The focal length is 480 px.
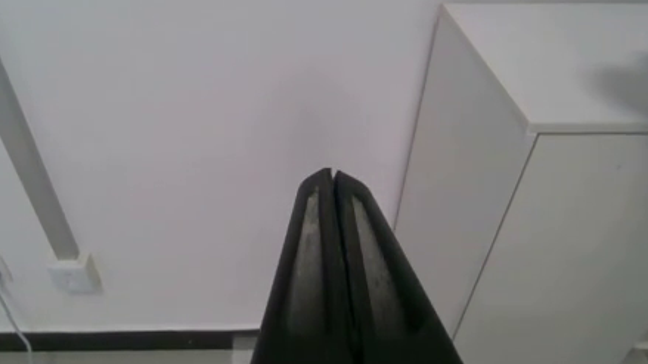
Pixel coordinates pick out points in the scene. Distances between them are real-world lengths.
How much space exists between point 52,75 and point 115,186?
0.674ft

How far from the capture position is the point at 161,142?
745mm

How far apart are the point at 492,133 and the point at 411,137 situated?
289mm

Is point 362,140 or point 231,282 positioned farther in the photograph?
point 231,282

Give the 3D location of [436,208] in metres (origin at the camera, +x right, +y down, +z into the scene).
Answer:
(0.152, 0.037, 0.671)

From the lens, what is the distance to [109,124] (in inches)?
28.28

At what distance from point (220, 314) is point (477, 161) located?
0.72m

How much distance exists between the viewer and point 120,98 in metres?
0.69

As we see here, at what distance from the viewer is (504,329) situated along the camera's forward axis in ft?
1.98

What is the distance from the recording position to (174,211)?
83.7 centimetres

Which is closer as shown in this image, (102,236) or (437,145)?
(437,145)

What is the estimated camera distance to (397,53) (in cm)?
68.7

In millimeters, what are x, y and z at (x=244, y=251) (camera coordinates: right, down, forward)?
(-154, 133, 919)

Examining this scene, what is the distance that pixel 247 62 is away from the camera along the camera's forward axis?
26.62 inches

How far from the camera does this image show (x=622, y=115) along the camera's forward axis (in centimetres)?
42.4

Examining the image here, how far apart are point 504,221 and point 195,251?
0.61 meters

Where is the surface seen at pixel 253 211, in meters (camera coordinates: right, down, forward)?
(-0.126, 0.053, 0.852)

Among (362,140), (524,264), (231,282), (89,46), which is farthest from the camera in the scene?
(231,282)

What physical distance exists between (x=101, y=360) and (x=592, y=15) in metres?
1.13

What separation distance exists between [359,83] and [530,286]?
355 millimetres

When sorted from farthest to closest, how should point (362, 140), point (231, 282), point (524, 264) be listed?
point (231, 282)
point (362, 140)
point (524, 264)

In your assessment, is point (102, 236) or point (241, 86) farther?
point (102, 236)

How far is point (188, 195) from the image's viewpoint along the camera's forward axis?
81.7 centimetres
